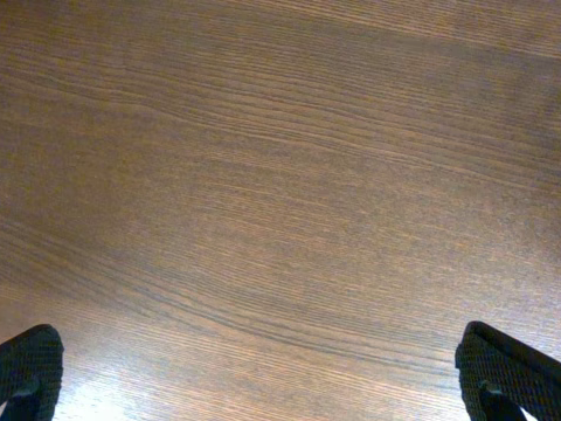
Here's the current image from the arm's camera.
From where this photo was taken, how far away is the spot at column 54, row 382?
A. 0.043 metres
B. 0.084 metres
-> B
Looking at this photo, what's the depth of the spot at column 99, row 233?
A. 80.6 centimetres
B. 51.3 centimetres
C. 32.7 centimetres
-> C
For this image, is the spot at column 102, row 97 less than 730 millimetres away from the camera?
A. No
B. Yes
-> B
